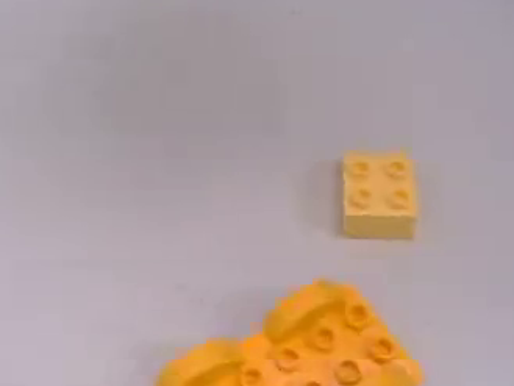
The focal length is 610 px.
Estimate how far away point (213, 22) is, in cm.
39.3
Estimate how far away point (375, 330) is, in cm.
23.5
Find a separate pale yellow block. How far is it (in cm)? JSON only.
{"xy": [380, 186], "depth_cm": 27.6}
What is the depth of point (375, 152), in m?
0.315
